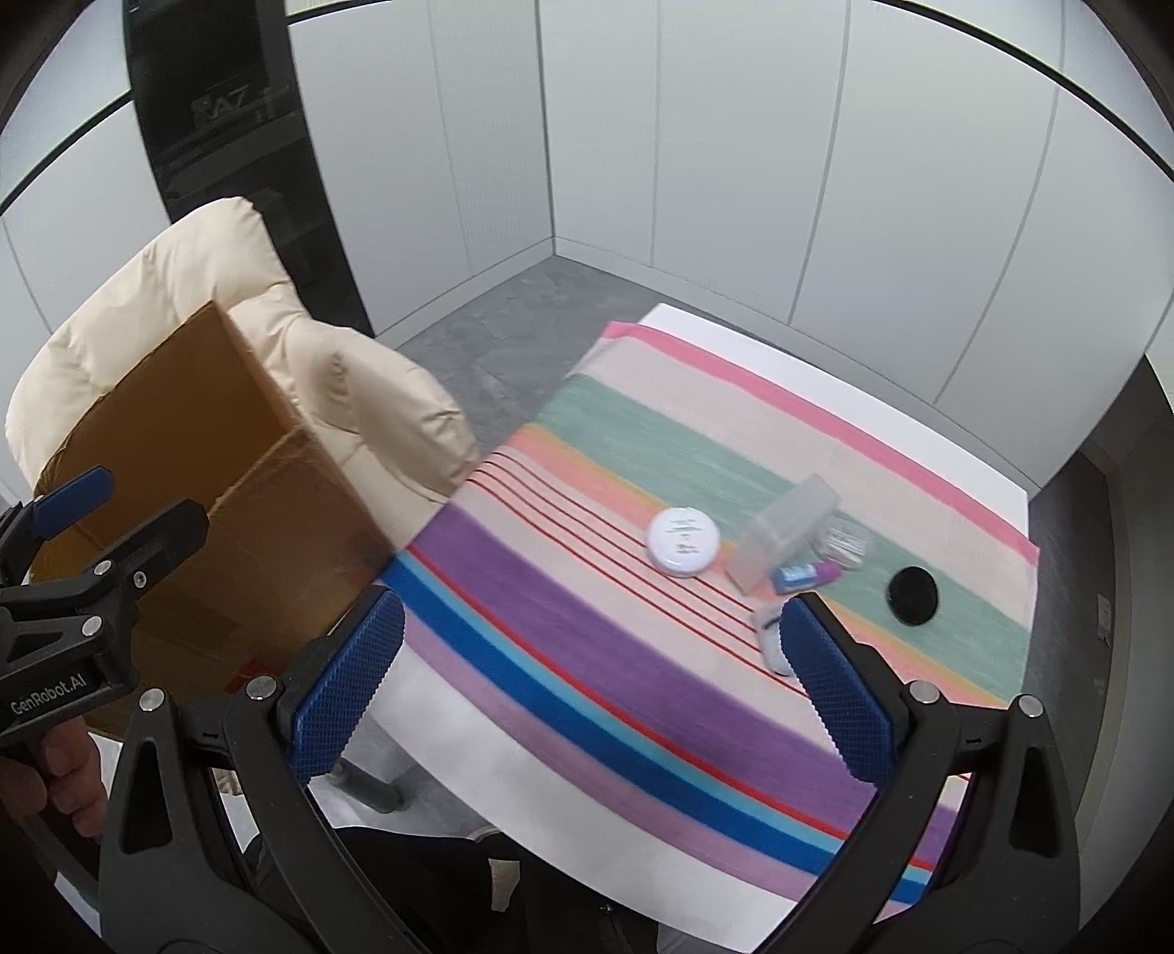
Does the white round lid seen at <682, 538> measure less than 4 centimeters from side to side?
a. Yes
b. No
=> b.
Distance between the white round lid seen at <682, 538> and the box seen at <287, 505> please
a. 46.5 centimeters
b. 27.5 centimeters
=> b.
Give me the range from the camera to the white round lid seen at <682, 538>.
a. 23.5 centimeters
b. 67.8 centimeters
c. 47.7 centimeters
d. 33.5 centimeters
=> d.
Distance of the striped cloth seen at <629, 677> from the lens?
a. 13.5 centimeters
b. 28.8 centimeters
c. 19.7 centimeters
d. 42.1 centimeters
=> b.
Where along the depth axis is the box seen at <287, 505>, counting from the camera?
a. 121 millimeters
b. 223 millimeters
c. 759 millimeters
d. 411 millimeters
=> b.
